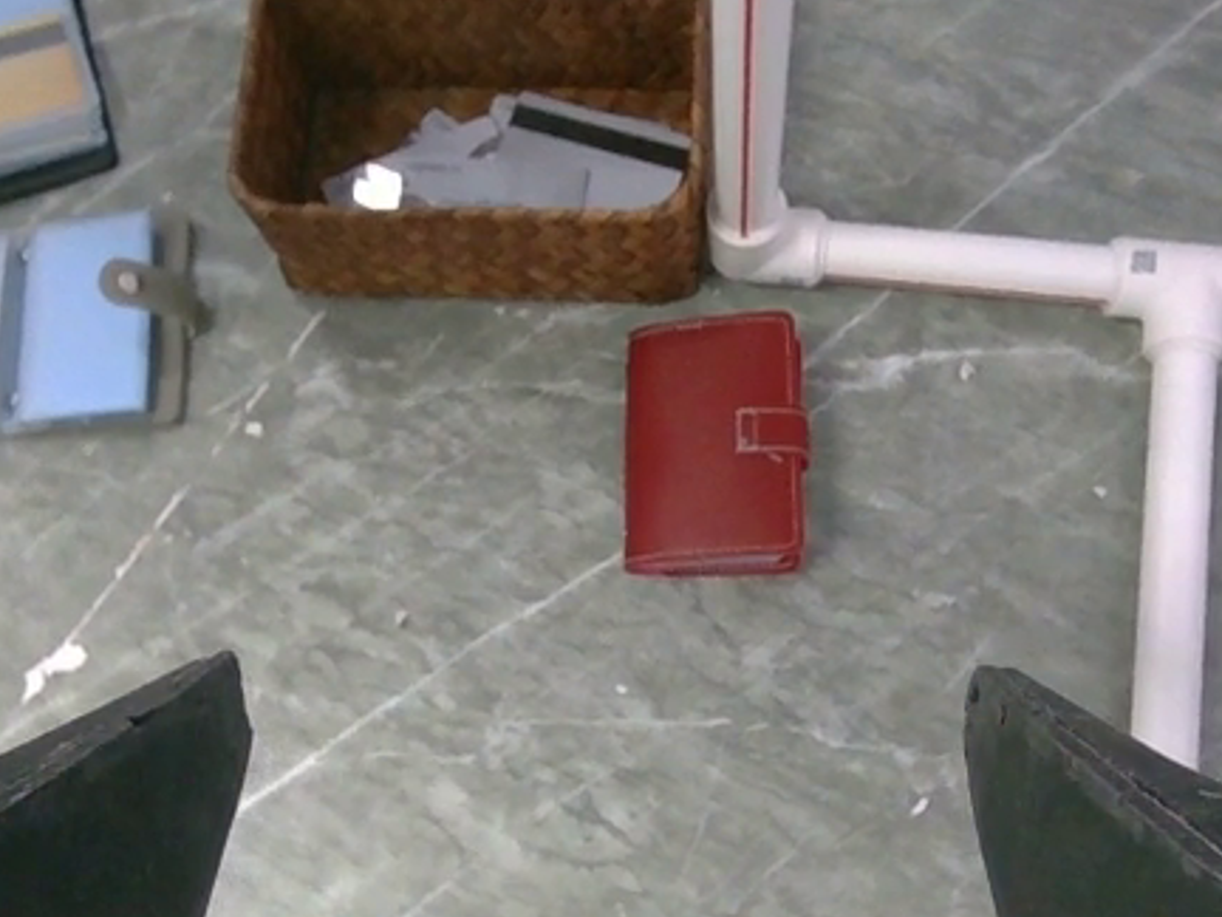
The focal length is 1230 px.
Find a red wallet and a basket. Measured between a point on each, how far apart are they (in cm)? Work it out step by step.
Red wallet: at (711, 366), depth: about 51.3 cm
Basket: at (380, 46), depth: about 55.6 cm
Gap across the image: about 21.2 cm
Depth gap = 55.6 - 51.3 = 4.3 cm
Distance = sqrt(gap across the image^2 + depth gap^2) = sqrt(21.2^2 + 4.3^2) = 21.6 cm
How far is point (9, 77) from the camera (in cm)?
58.2
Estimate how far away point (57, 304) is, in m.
0.558
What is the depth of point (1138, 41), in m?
0.571
